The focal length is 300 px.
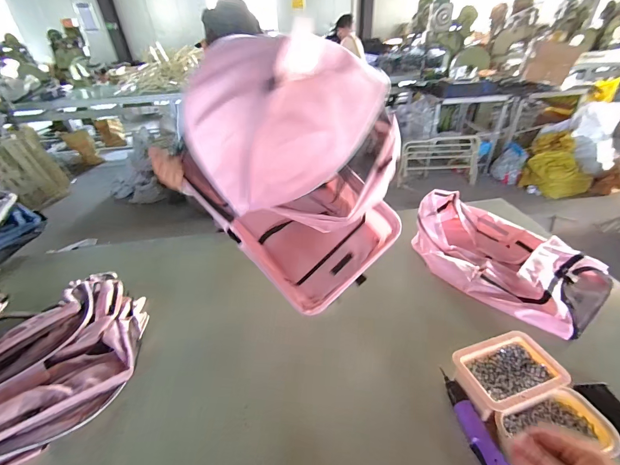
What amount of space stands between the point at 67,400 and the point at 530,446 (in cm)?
84.9

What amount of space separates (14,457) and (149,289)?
661 millimetres

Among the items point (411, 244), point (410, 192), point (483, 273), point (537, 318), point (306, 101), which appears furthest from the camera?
point (410, 192)

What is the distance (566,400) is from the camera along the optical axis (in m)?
0.62

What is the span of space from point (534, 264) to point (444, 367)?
1.408ft

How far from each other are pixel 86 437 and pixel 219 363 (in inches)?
13.05

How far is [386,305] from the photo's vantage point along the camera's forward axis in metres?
1.19

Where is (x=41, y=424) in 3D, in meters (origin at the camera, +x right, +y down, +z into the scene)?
(-0.568, 0.405, 0.628)

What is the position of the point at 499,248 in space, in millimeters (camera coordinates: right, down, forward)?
(700, 59, 1097)

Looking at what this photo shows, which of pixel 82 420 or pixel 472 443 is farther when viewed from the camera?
pixel 82 420

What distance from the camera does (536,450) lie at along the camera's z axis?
0.31 m

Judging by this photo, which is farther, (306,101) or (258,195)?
(258,195)

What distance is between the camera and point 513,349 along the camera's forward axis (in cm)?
71.4

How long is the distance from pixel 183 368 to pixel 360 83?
876 millimetres

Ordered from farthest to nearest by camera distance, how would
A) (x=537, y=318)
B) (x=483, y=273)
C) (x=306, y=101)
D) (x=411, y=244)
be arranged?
(x=411, y=244), (x=483, y=273), (x=537, y=318), (x=306, y=101)

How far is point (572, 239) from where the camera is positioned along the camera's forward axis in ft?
7.02

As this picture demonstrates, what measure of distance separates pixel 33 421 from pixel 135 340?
0.24 m

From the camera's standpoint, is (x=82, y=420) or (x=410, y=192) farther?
(x=410, y=192)

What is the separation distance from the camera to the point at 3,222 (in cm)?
113.2

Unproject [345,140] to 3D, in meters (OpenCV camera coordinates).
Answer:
(0.068, -0.180, 0.578)

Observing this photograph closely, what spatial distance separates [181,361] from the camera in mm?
878

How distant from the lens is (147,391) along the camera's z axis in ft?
2.55

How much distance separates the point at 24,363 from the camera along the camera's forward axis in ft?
2.26
